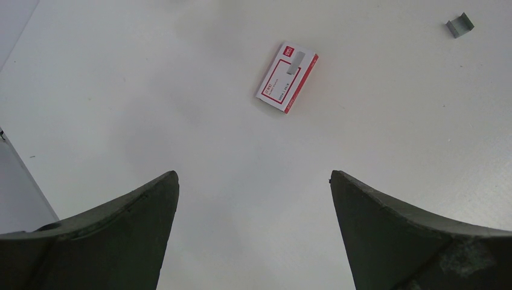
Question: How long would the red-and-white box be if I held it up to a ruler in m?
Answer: about 0.069 metres

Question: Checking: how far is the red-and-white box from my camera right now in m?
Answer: about 0.278 metres

